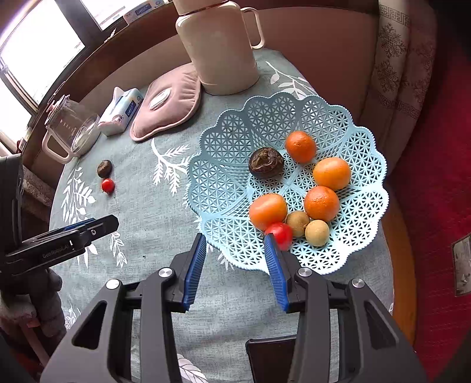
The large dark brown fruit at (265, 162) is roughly 1.6 inches across.
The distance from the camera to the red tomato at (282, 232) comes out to 6.4 inches.
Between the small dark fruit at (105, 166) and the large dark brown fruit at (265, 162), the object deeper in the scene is the small dark fruit.
